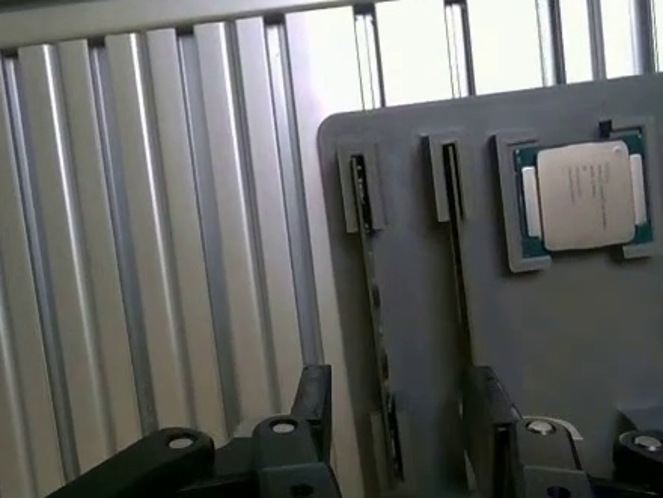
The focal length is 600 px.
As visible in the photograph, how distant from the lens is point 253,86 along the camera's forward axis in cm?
26.2

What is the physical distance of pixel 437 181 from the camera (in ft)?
0.757

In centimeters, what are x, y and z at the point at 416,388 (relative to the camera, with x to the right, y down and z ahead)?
(3.8, 6.1, 26.3)

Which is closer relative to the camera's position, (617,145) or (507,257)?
(617,145)

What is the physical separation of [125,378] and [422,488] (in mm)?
144

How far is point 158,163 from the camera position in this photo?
270 millimetres

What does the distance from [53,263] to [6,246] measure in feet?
0.077

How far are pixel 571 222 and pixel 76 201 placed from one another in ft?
0.715

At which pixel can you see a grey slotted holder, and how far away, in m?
(580, 358), 0.257 m

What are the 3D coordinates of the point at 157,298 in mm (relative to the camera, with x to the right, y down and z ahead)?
(-79, 22, 275)

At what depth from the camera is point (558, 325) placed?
0.256 meters

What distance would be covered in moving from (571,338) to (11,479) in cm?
26.8

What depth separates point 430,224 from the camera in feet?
0.839

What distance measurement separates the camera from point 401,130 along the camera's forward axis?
0.253m

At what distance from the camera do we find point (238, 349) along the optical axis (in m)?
0.274

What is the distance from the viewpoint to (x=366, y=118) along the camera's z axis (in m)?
0.253

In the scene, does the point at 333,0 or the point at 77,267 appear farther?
the point at 77,267

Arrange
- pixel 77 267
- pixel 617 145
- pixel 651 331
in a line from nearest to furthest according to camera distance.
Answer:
pixel 617 145, pixel 651 331, pixel 77 267
